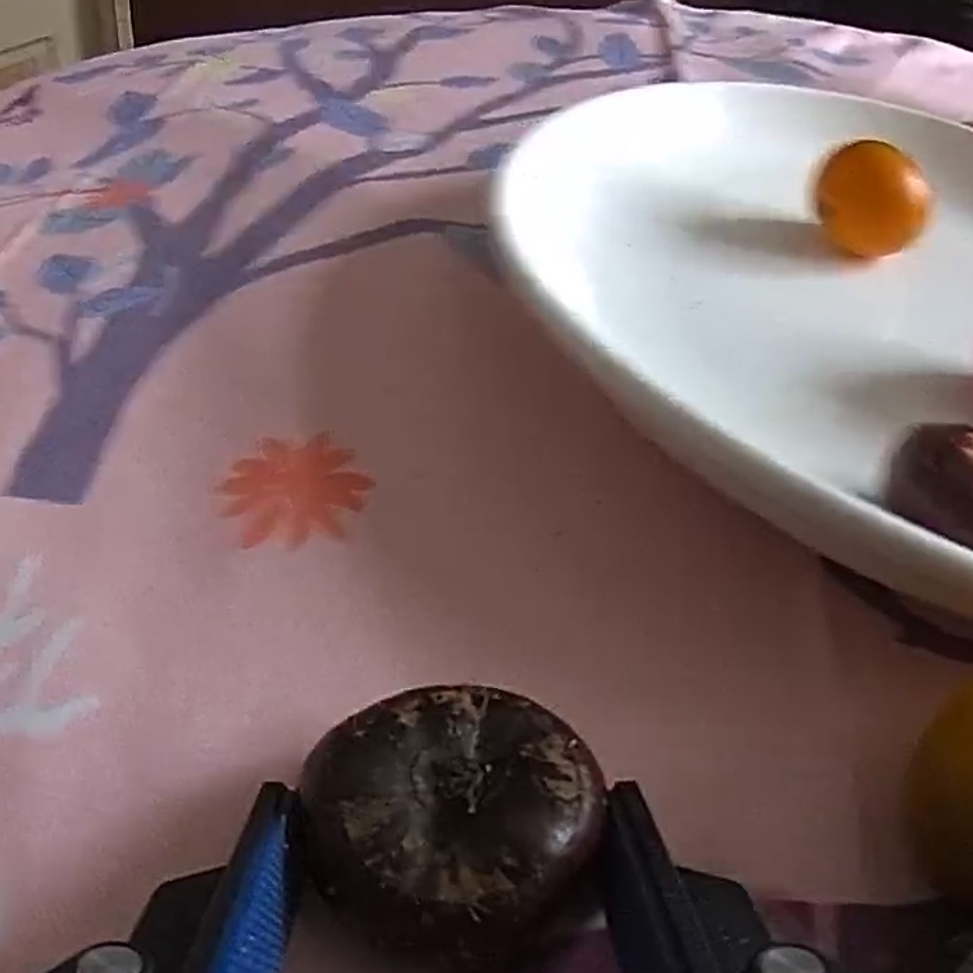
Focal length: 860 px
Operator: If the robot picked up the white plate seen at [655, 217], which horizontal direction would it need to carry it to reach the dark fruit seen at [455, 808]? Answer in JSON.
Robot: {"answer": "left"}
Operator: Seen from the camera, does the dark fruit seen at [455, 808] appear closer or farther than the white plate seen at [655, 217]? Answer in JSON.
Robot: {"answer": "closer"}
Operator: is the dark fruit seen at [455, 808] narrow enough for a gripper opening of 1.9 centimetres? Answer in JSON.
Robot: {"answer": false}
Operator: Starting from the white plate seen at [655, 217], which way in the image do you go to reach the dark fruit seen at [455, 808]: up or down? Answer in JSON.
Robot: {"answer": "down"}
